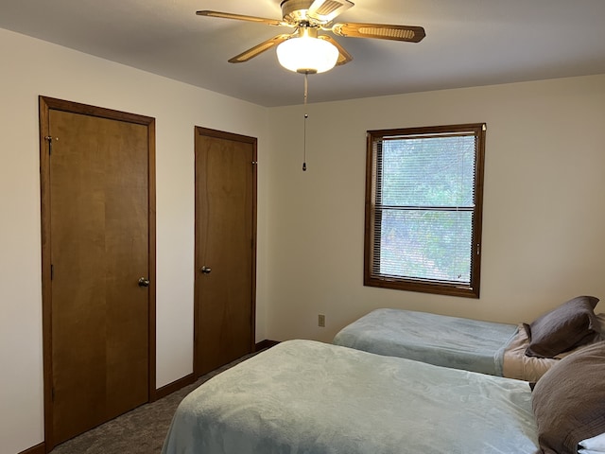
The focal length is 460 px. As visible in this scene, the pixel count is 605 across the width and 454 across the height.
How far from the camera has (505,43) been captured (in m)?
2.60

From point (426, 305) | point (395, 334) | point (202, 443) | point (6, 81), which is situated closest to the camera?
point (202, 443)

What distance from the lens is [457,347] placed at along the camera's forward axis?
293 centimetres

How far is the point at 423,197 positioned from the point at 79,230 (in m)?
2.67

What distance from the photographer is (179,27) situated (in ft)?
7.91

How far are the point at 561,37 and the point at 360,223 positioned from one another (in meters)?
2.16

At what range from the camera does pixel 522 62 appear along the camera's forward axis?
2.97 metres

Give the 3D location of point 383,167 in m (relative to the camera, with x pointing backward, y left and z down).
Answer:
(-4.10, -0.72, -0.53)

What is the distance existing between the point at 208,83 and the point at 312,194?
1.42 m

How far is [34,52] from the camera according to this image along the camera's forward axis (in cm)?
265

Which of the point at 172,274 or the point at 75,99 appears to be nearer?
the point at 75,99

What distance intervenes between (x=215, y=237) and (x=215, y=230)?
0.22 feet

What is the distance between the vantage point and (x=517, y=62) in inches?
117

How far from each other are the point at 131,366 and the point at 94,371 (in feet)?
1.03

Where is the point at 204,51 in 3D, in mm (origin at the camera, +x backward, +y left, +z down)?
(-2816, 601, -1078)

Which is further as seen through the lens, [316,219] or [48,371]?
[316,219]

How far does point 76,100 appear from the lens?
289cm

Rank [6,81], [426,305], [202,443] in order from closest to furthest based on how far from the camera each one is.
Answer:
[202,443], [6,81], [426,305]

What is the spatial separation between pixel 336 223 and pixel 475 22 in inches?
91.8

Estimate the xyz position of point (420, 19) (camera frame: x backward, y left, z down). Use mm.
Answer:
(-2273, -584, -1030)

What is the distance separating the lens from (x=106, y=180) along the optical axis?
3.11 meters

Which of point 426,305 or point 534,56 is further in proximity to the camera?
point 426,305

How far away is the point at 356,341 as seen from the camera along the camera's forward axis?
10.4ft
